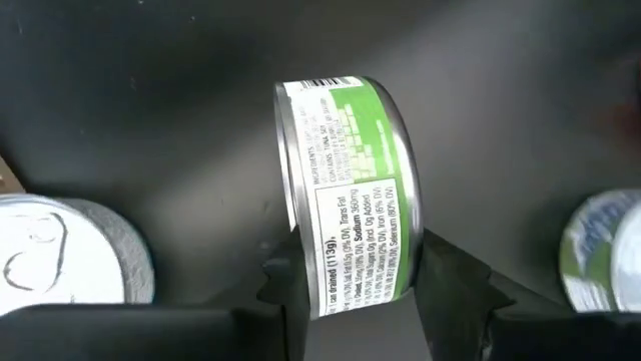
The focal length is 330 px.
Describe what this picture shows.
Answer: A can with a green and white label lies on its side between two black gripper fingers above a dark surface, with parts of other cans at the left and right edges.
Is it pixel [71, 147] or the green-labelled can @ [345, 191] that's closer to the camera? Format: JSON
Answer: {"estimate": "green-labelled can @ [345, 191]"}
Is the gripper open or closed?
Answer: The gripper is open, with its fingers apart on either side of a can.
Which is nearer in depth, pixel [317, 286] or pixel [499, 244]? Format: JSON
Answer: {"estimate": "pixel [317, 286]"}
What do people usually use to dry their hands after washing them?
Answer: A towel
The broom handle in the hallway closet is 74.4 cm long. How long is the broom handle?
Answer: The broom handle is 74.4 cm long.
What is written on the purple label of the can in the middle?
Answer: The label on the middle can is green and white, not purple.
